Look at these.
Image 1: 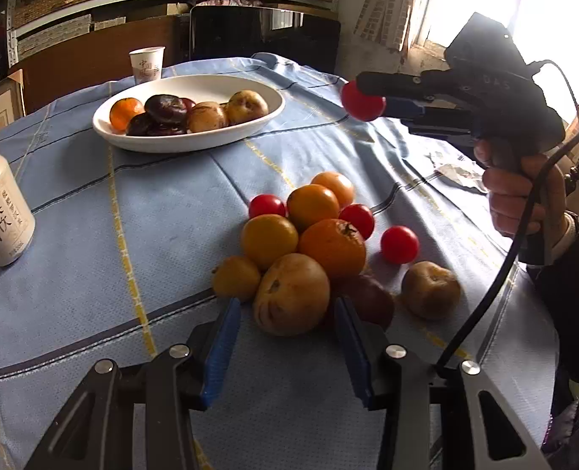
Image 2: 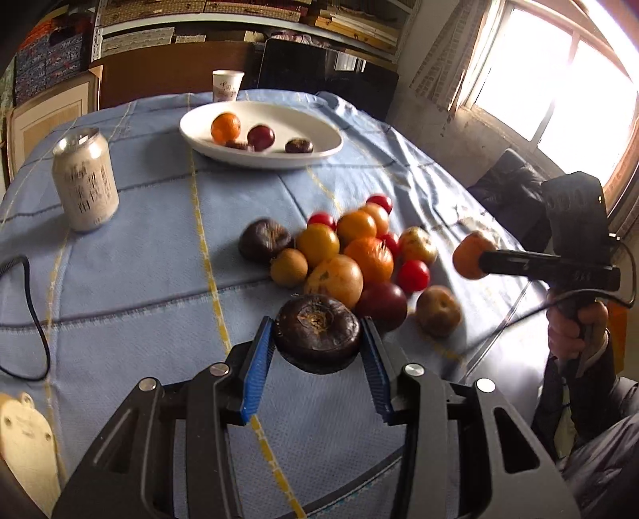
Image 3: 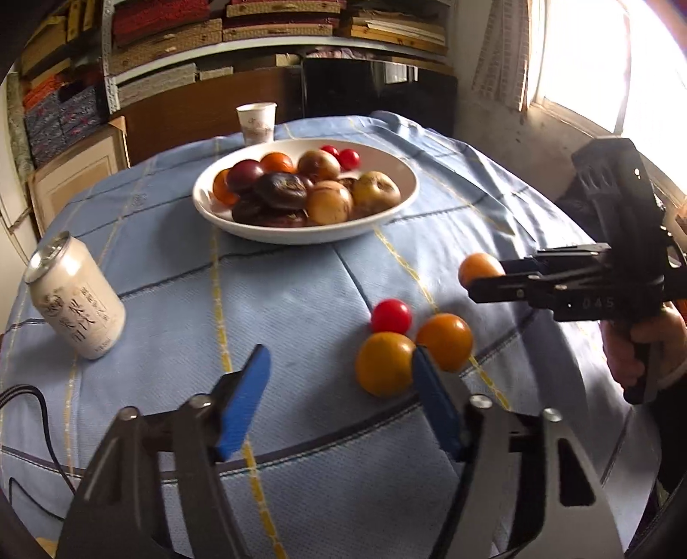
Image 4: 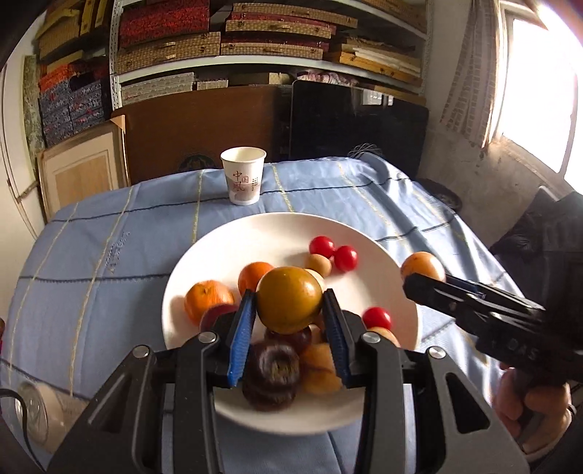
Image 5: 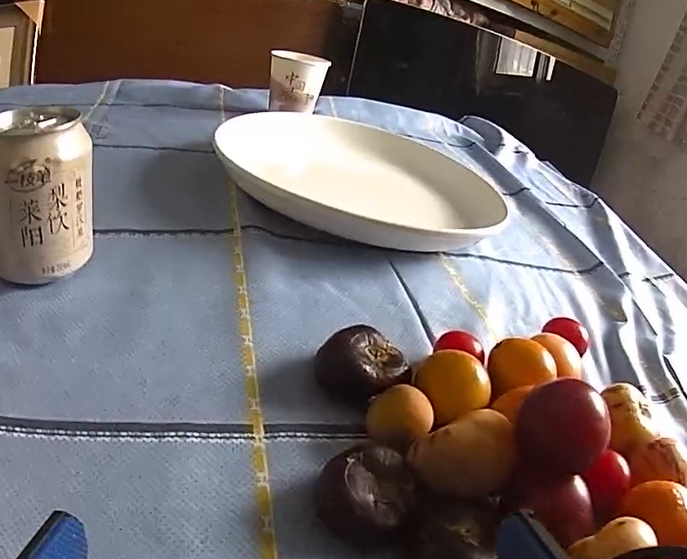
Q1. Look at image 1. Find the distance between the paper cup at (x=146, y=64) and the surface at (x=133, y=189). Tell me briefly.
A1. Just about 34.4 centimetres.

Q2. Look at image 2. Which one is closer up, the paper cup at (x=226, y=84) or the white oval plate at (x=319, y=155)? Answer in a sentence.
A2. The white oval plate is nearer the lens.

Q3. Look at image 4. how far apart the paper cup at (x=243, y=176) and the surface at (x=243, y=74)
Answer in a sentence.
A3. My estimate is 100.6 centimetres.

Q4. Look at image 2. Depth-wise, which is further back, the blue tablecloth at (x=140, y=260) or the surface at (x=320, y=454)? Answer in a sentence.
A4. That's the blue tablecloth at (x=140, y=260).

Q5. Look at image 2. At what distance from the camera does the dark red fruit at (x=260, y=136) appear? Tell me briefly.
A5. 29.3 centimetres from the camera.

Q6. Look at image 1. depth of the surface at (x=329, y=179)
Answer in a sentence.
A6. I'd estimate 21.3 centimetres.

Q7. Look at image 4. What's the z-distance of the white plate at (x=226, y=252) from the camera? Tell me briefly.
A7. Roughly 26.0 centimetres from the viewpoint.

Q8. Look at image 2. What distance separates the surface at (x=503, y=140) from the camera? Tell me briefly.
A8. Close to 100.2 centimetres.

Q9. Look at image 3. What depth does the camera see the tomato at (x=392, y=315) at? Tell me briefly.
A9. Roughly 16.2 centimetres.

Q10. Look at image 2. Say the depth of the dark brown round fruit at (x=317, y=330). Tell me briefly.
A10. About 10.7 centimetres from the camera.

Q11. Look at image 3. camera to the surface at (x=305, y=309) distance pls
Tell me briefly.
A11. Looks like 18.9 centimetres.

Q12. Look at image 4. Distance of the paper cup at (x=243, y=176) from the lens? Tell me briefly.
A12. Around 32.9 centimetres.

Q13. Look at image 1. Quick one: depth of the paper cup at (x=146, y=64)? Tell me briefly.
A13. Depth: 35.6 centimetres.

